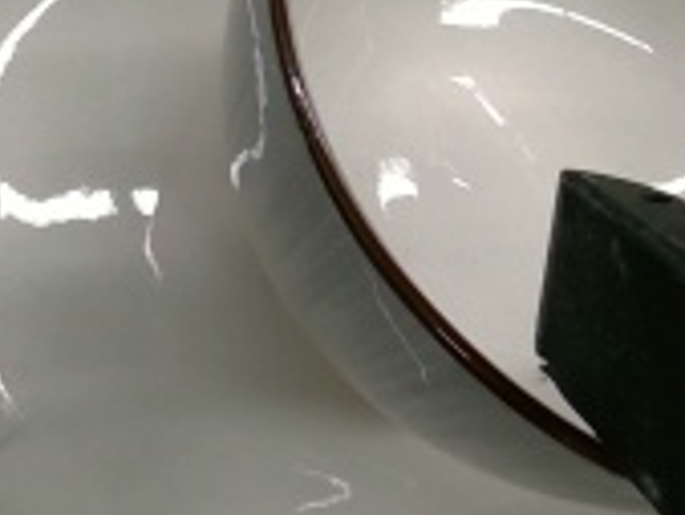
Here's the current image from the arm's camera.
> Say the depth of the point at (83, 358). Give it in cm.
14 centimeters or so.
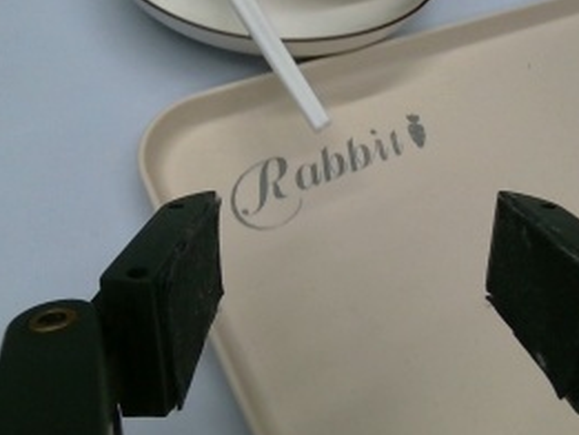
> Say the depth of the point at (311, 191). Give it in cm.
20 centimeters or so.
